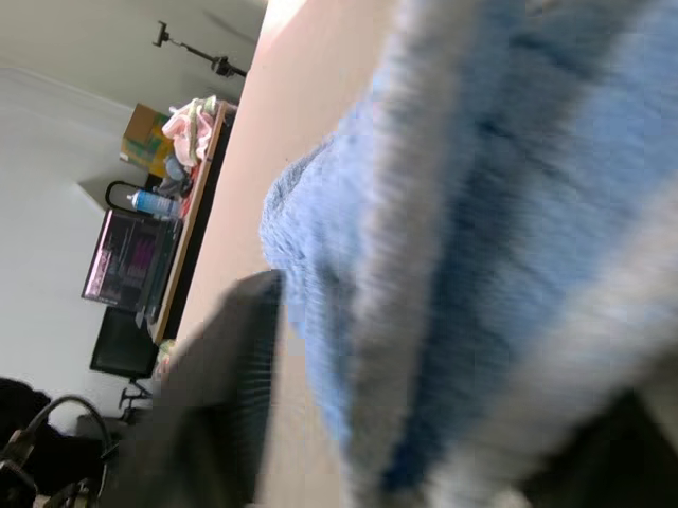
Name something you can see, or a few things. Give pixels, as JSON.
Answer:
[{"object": "towel", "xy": [476, 213]}]

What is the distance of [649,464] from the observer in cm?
6.0

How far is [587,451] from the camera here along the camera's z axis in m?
0.063

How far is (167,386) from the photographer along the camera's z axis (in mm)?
67

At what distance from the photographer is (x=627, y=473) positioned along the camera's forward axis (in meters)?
0.060

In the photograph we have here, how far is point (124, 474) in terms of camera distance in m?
0.061

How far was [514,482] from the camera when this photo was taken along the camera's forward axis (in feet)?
0.213
